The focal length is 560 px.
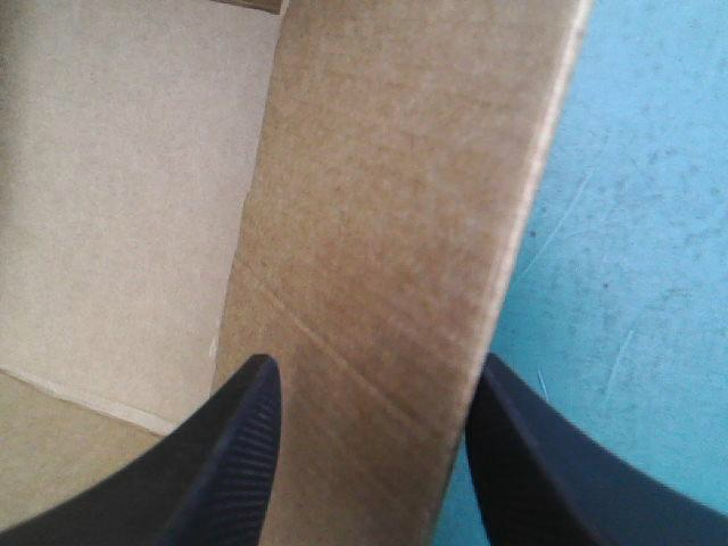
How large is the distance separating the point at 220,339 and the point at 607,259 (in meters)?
0.151

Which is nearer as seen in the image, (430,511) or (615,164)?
(430,511)

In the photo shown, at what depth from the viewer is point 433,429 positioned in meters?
0.104

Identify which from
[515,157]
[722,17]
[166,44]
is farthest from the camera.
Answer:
[166,44]

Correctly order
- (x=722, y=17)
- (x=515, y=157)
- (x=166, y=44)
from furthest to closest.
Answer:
1. (x=166, y=44)
2. (x=722, y=17)
3. (x=515, y=157)

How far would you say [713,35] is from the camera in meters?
0.191

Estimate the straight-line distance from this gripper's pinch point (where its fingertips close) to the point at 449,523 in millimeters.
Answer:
124

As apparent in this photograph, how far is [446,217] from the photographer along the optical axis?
107 mm

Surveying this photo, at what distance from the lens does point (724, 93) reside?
0.627ft

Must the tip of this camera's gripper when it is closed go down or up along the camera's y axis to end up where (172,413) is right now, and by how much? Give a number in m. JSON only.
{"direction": "down", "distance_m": 0.037}

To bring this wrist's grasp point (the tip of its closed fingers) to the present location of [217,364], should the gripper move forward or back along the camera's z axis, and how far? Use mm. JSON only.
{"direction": "forward", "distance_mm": 105}

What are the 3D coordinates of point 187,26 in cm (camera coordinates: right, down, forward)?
(-7.1, -8.9, 22.9)

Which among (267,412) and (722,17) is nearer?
(267,412)

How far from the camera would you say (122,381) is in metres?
0.241

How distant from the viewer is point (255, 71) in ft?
0.731

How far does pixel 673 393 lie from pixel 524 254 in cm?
7.0

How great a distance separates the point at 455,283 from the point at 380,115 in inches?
1.94

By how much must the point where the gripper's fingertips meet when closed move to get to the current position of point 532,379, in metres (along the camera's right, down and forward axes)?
(0.062, 0.017, 0.086)

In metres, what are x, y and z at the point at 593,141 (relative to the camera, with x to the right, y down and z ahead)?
(0.082, -0.037, 0.200)

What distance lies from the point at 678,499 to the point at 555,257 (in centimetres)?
14.2

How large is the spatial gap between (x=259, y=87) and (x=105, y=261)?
99 mm

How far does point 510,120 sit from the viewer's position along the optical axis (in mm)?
96

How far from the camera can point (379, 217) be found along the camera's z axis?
12.7 cm

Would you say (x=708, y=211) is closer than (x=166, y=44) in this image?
Yes

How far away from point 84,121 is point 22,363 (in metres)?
0.111

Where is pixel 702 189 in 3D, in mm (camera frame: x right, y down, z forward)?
(116, -20, 194)

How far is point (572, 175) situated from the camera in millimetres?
202
